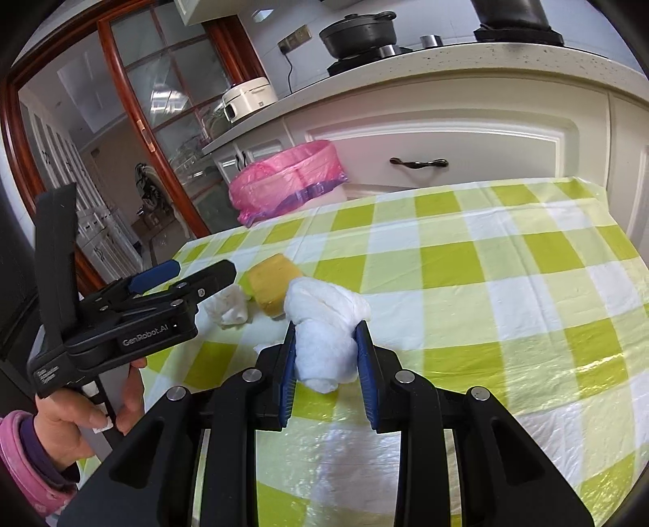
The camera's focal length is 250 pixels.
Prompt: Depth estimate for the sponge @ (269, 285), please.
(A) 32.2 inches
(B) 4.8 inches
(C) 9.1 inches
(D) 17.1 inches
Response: C

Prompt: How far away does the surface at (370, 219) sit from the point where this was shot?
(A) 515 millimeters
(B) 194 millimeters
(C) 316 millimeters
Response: C

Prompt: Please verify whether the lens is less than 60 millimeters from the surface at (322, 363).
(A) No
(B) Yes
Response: A

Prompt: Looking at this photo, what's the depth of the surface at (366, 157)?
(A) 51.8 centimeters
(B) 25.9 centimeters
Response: A

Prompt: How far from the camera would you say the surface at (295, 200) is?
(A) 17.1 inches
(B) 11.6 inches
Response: A

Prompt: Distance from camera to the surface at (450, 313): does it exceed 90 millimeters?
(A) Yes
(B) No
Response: A

